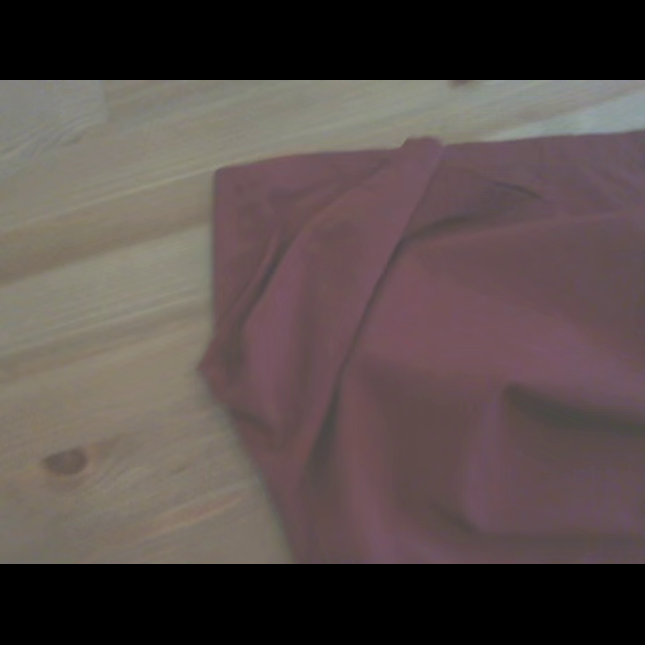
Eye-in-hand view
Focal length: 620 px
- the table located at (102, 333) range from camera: 35.3 cm
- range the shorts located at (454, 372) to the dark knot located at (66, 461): 20.9 cm
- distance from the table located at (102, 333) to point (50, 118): 15.9 cm
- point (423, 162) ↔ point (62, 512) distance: 27.5 cm
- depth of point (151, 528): 31.6 cm
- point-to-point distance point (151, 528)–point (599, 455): 22.1 cm
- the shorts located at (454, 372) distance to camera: 30.8 cm
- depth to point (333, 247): 34.9 cm
